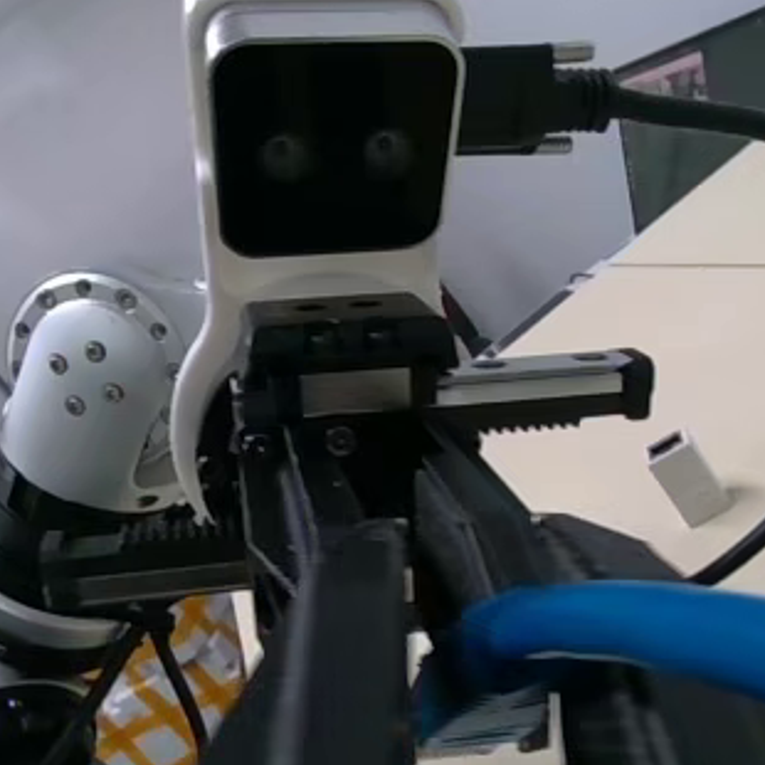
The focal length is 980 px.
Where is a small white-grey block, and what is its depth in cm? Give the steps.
Pixel: (687, 482)
Edges: (661, 439), (713, 517)
Apparent size = sqrt((713 - 661)**2 + (517 - 439)**2) = 94 px
Physical size ~ 3.9 cm
Depth = focal length * physical size / apparent size = 980 * 3.9 / 94 = 40.7 cm
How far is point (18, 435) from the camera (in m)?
0.275
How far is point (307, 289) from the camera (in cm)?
16.3
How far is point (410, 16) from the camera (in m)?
0.140
